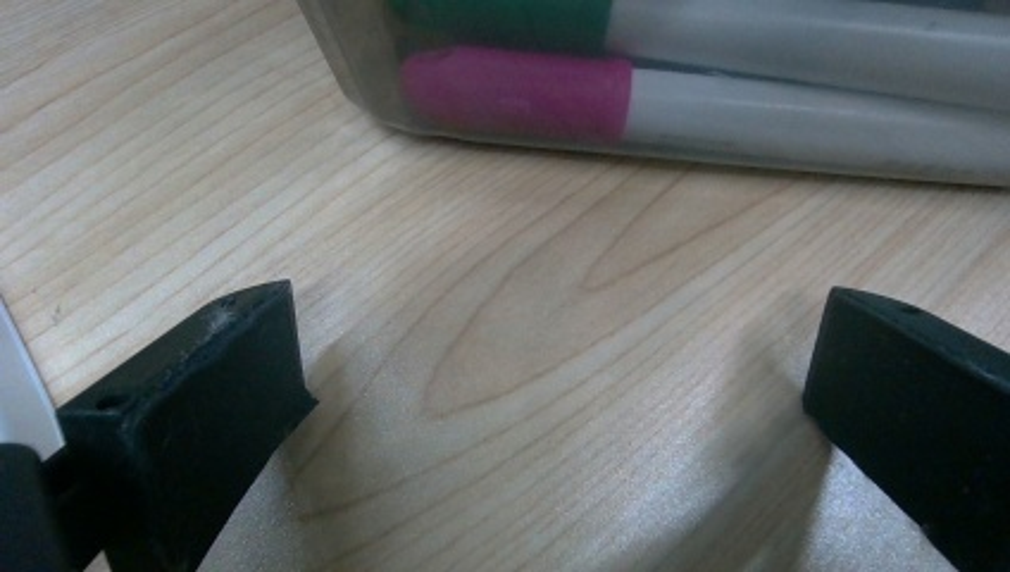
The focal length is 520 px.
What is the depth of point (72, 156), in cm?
12.0
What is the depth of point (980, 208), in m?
0.117
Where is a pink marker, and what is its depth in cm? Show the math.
Position in the image: (484, 91)
Edges: (702, 151), (709, 78)
Span in pixels = √((709 − 702)² + (151 − 78)²) = 73 px
Physical span ≈ 1.4 cm
Distance from the camera = focal length × physical span ÷ span in pixels = 520 × 1.4 ÷ 73 = 10.0 cm
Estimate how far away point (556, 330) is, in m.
0.104
